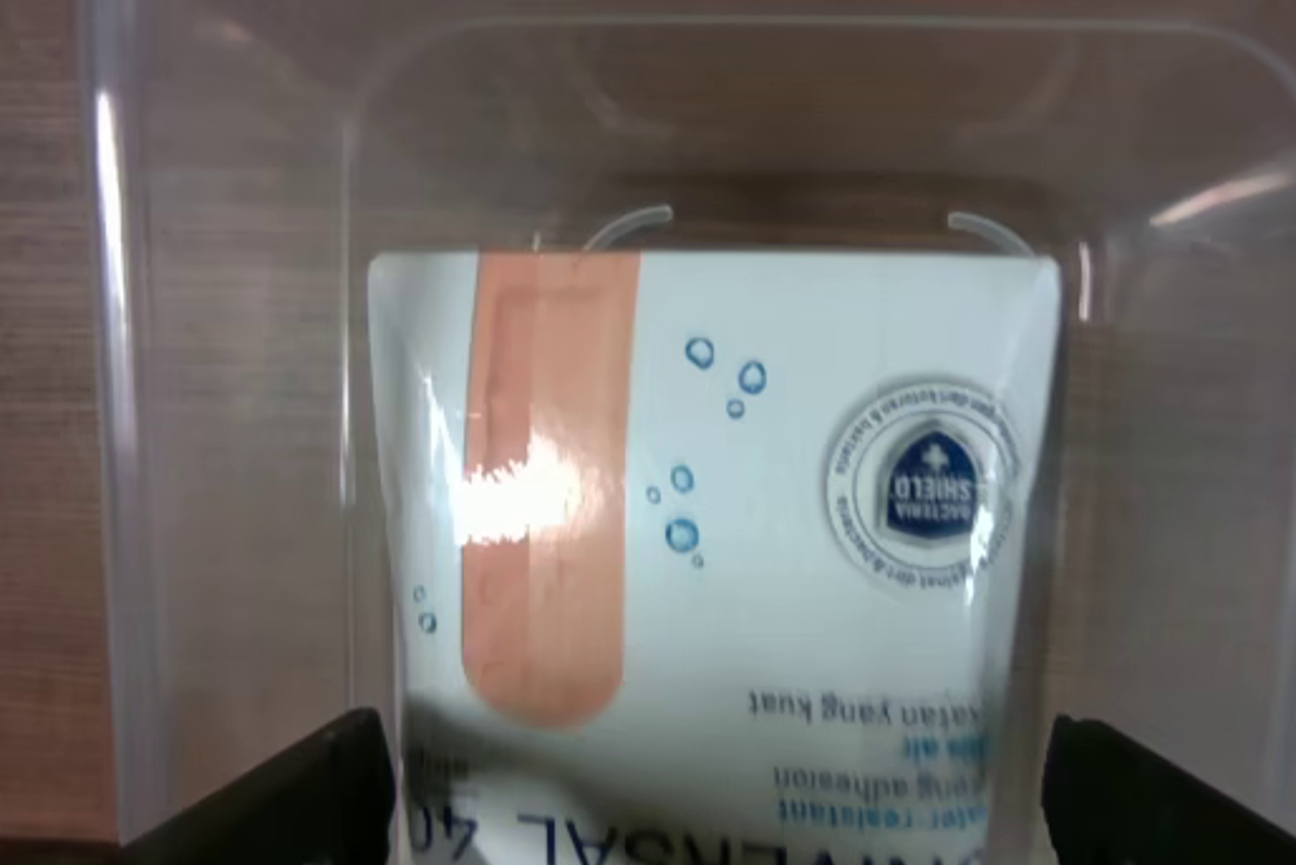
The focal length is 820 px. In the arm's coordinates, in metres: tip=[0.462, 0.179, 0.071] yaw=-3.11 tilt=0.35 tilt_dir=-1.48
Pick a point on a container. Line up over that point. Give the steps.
Container: pixel (1264, 162)
Where the gripper would land: (737, 751)
Error right in the picture ≈ 0.103 m
Error up in the picture ≈ 0.088 m
Picture right, in the arm's axes = (cos(yaw), sin(yaw)) = (cos(-3.11), sin(-3.11)) = (-1.000, -0.032)
Picture up, in the arm's axes = (-sin(yaw), cos(yaw)) = (0.032, -1.000)
Move = error right * picture right + error up * picture up = 0.103 * (-1.000, -0.032) + 0.088 * (0.032, -1.000) = (-0.100, -0.091) m
Goal = tip + move = (0.462, 0.179) + (-0.100, -0.091) = (0.362, 0.088) m
Distance to move = sqrt((-0.100)^2 + (-0.091)^2) = 0.135 m
Lined up already (within 0.02 m)? 0.135 >= 0.02, so no
